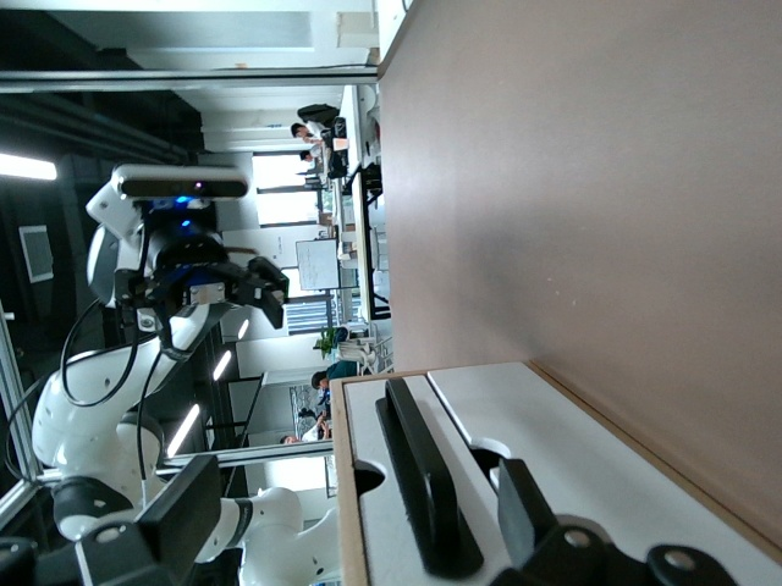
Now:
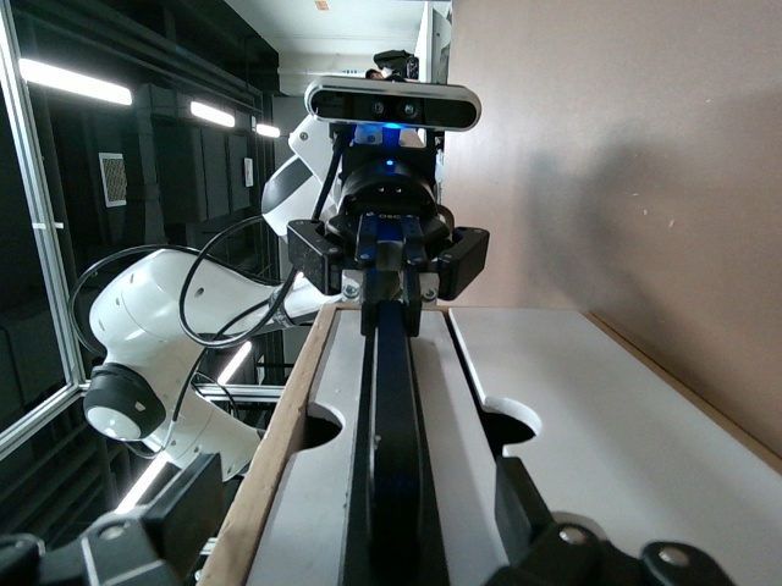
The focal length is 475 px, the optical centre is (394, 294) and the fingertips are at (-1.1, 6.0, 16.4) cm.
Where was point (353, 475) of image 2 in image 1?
[405, 502]
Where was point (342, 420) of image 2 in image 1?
[383, 469]
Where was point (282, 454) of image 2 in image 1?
[355, 496]
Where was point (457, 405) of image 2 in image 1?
[454, 447]
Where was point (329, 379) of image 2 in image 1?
[361, 441]
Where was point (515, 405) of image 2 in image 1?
[491, 442]
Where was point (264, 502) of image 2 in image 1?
[357, 525]
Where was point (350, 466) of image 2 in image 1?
[401, 497]
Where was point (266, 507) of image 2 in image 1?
[360, 527]
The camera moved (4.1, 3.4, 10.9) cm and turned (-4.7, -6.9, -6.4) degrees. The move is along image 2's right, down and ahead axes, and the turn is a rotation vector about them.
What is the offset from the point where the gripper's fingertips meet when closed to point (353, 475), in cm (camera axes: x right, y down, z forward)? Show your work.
Same point in image 1: (405, 502)
Lens distortion: small
Corrected for the turn = (405, 502) rotated by (4.7, 6.9, 6.4) degrees = (441, 461)
Shift in x = 441 - 353 = 88 px
Pixels from centre = 441 - 394 = 47 px
Depth = (focal length × move right - pixels from centre × move ahead) / shift = (475 × 4.1 - 47 × 10.9) / 88 = (1947.5 - 512.3) / 88 = 1435.2 / 88 = 16.3 cm
Right of the camera = (x - centre x) × depth / focal length = (353 - 394) × 16.3 / 475 = -1.4 cm
Down from the camera = (y - centre y) × depth / focal length = (475 - 294) × 16.3 / 475 = 6.2 cm
Offset = (right, down, depth) - fingertips = (-1.4, 6.2, 16.3) - (-1.1, 6.0, 16.4) = (-0.3, 0.2, -0.1) cm
If I closed now, would that point be between the fingertips? yes
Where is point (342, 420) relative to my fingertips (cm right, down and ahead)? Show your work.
Same point in image 1: (383, 469)
Lens distortion: small
Corrected for the turn = (383, 469) rotated by (4.7, 6.9, 6.4) degrees = (423, 427)
Shift in x = 423 - 342 = 81 px
Pixels from centre = 423 - 394 = 29 px
Depth = (focal length × move right - pixels from centre × move ahead) / shift = (475 × 4.1 - 29 × 10.9) / 81 = (1947.5 - 316.1) / 81 = 1631.4 / 81 = 20.1 cm
Right of the camera = (x - centre x) × depth / focal length = (342 - 394) × 20.1 / 475 = -2.2 cm
Down from the camera = (y - centre y) × depth / focal length = (420 - 294) × 20.1 / 475 = 5.3 cm
Offset = (right, down, depth) - fingertips = (-2.2, 5.3, 20.1) - (-1.1, 6.0, 16.4) = (-1.1, -0.7, 3.7) cm
If I closed now, would that point be between the fingertips? no
